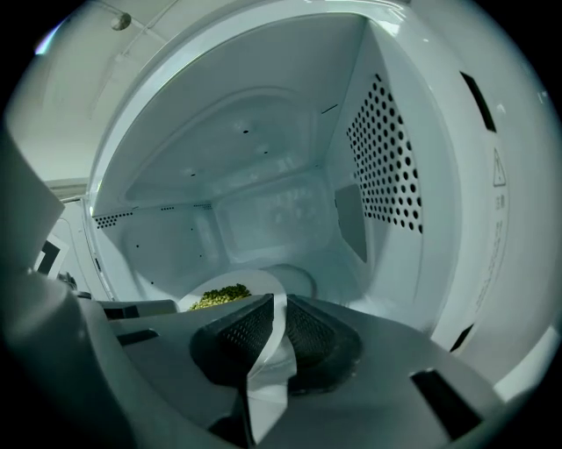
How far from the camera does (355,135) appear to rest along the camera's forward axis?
71 mm

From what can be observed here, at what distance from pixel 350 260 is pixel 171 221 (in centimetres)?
31.5

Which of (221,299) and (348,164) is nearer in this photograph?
(348,164)

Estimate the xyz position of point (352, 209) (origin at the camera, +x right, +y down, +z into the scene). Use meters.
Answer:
(0.069, -0.018, 0.118)

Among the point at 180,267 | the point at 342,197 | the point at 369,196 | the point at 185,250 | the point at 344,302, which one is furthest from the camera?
the point at 185,250

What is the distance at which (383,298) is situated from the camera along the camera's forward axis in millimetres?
74

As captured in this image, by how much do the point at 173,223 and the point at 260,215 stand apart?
18.7 centimetres

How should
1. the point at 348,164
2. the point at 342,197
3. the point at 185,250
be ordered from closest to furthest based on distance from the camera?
the point at 348,164, the point at 342,197, the point at 185,250

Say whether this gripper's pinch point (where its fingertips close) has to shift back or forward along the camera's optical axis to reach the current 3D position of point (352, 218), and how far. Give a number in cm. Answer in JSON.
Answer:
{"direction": "forward", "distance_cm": 1.9}

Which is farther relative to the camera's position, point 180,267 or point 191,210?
point 191,210

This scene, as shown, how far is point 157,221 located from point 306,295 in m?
0.270

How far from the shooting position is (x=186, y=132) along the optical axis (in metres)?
0.063

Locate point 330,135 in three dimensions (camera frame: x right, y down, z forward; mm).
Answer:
(50, -94, 113)

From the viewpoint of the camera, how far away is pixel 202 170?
16.2 cm

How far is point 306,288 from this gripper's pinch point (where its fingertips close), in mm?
85

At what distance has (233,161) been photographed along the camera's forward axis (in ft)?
0.563

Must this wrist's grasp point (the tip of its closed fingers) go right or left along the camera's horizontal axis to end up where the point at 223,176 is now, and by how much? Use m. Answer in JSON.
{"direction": "left", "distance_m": 0.096}

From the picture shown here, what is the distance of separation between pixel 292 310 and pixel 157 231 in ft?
0.825

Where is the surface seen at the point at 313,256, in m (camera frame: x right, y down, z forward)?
(0.067, 0.058, 0.264)

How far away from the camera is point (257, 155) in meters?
0.173

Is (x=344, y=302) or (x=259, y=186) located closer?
(x=344, y=302)

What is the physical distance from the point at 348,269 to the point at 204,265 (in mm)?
295

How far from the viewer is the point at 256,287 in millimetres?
134

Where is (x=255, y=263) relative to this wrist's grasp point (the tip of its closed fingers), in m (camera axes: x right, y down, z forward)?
(-0.055, 0.031, 0.199)

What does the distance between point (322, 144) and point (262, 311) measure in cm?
18.3

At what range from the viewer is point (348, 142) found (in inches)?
3.30

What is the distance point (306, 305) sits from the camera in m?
0.086
